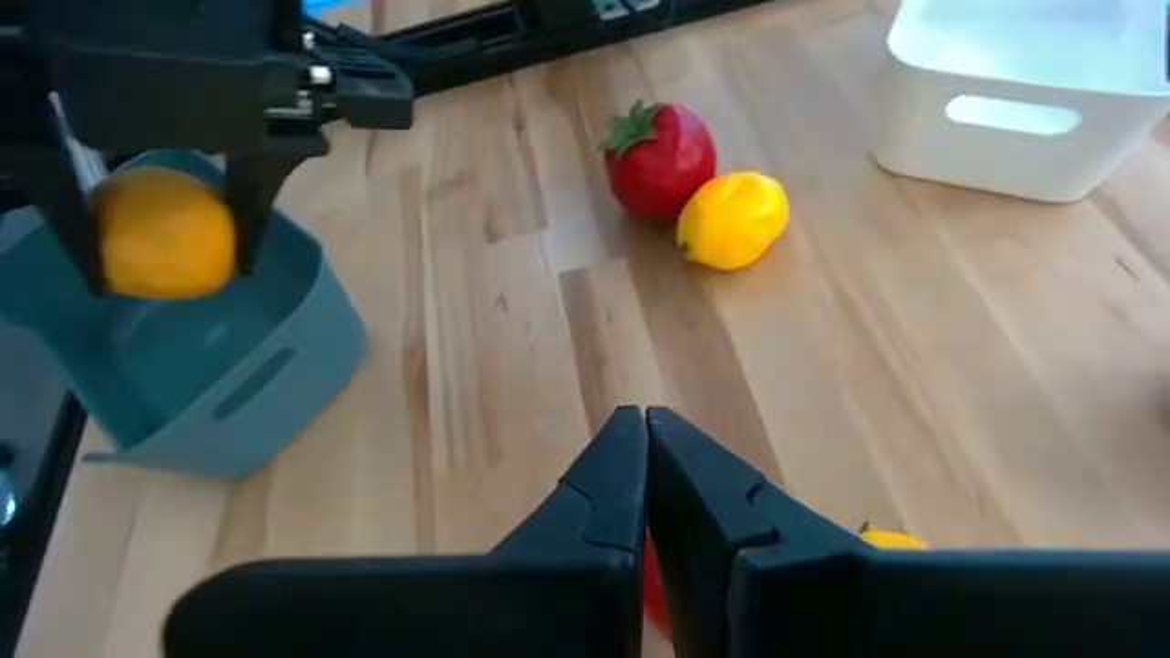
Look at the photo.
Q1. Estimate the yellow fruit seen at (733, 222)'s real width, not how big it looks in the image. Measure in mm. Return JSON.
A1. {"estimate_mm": 64}

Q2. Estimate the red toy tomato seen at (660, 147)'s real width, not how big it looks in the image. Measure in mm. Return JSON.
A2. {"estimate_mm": 64}

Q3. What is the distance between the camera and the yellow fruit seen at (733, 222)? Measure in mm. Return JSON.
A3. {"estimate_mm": 323}

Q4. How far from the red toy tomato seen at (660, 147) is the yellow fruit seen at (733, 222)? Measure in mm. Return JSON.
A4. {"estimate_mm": 60}

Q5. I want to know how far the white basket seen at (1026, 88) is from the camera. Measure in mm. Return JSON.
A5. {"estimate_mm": 285}

